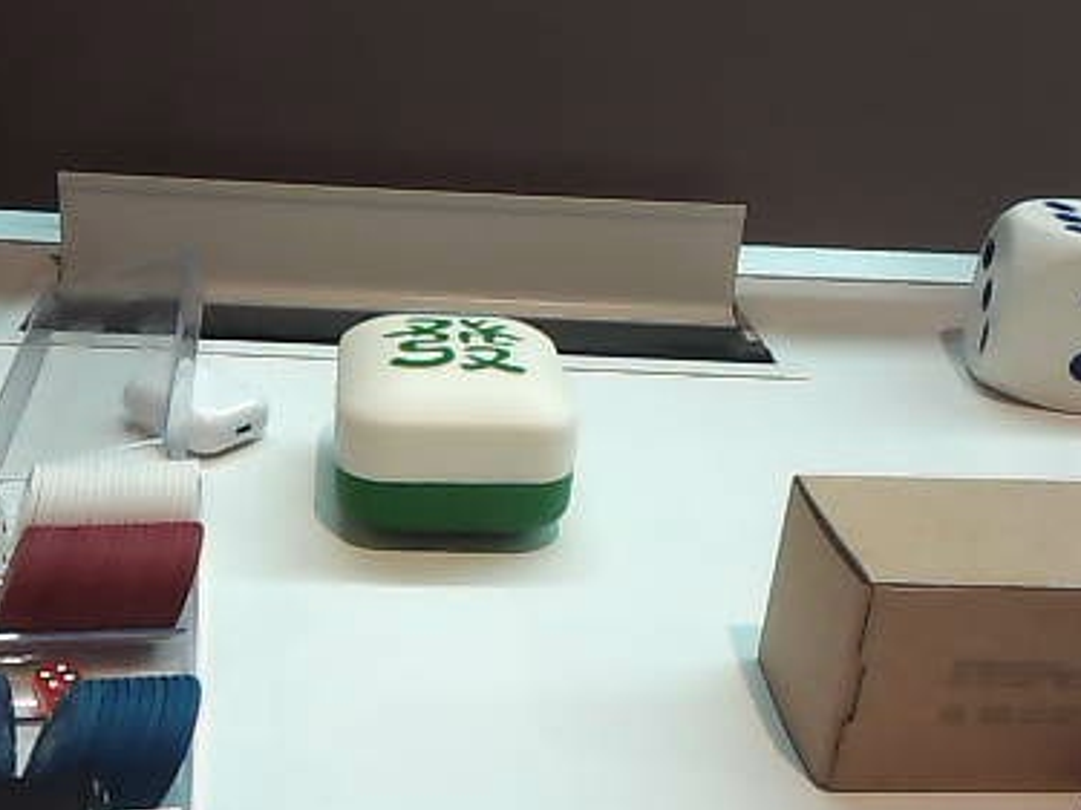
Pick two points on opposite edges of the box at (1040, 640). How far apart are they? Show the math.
Actual size ~ 8.8 cm
Edges: (1040, 482), (1040, 788)
Apparent size = 788 - 482 = 306 px
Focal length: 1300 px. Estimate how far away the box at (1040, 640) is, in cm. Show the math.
Depth = focal length * actual size / apparent size = 1300 * 8.8 / 306 = 37.4 cm
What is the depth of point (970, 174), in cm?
73.5
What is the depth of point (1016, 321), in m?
0.606
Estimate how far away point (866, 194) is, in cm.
74.1
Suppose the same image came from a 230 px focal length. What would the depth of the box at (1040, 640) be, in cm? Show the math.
Depth = focal length * actual size / apparent size = 230 * 8.8 / 306 = 6.6 cm
